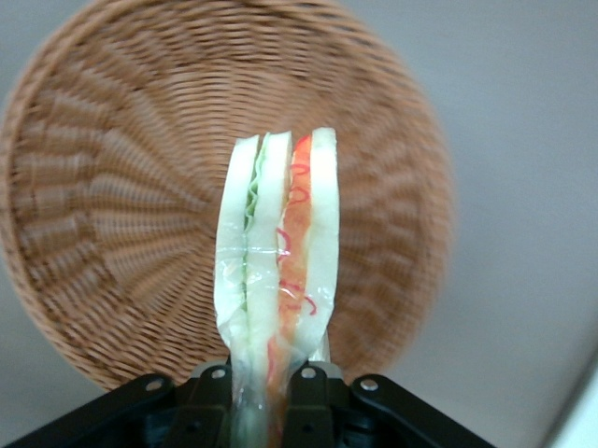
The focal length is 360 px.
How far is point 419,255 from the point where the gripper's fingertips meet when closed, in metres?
0.116

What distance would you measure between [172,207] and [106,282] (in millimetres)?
81

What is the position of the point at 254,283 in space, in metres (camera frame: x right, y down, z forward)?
(-0.017, 0.020, 0.130)

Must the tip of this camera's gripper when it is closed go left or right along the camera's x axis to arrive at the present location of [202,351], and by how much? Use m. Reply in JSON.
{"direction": "left", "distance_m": 0.066}

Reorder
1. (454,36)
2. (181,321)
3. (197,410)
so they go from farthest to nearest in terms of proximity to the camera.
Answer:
(181,321) → (454,36) → (197,410)

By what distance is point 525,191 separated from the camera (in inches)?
10.71

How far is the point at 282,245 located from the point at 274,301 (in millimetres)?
21

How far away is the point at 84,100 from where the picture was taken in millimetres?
239

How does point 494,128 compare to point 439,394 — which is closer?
point 494,128

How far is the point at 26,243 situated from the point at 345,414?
24.6 centimetres

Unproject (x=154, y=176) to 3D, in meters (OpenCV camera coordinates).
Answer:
(-0.109, -0.039, 0.268)

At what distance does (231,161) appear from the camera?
15.4 cm

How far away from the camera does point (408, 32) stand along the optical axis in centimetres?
25.4

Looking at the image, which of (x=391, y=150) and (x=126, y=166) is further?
(x=126, y=166)

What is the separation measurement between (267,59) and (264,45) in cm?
1.1

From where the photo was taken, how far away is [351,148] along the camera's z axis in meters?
0.256

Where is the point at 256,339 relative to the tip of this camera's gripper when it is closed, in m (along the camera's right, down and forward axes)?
(-0.003, -0.015, -0.040)

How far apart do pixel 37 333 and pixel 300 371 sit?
300 mm

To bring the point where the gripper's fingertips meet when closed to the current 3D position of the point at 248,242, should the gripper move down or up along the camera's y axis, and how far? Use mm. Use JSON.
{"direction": "up", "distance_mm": 47}

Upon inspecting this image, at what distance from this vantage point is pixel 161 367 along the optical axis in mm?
272

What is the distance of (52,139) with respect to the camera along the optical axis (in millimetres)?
239

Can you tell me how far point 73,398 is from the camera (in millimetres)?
321

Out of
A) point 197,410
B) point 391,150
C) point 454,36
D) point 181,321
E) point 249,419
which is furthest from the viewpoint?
point 181,321

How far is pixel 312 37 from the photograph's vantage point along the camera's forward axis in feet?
0.696

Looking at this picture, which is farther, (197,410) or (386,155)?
(386,155)

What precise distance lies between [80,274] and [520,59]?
0.356 m

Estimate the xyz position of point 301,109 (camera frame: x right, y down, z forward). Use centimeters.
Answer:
(0.0, -8.3, 25.3)
